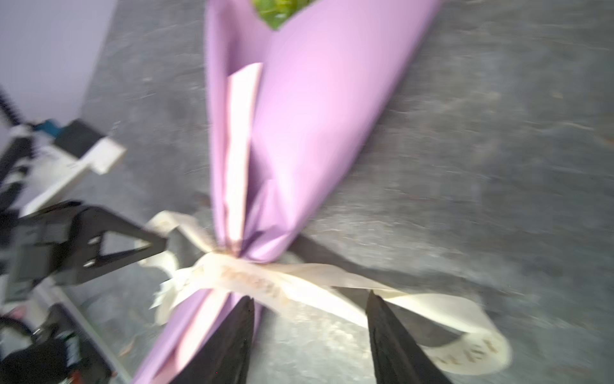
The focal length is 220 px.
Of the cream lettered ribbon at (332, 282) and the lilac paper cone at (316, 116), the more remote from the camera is the cream lettered ribbon.
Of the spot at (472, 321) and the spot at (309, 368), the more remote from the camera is the spot at (309, 368).
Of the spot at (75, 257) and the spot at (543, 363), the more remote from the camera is the spot at (75, 257).
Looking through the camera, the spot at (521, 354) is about 15 centimeters away.
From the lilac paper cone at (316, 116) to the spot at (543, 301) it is 20 centimeters.
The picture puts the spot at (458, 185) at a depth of 18 centimeters.
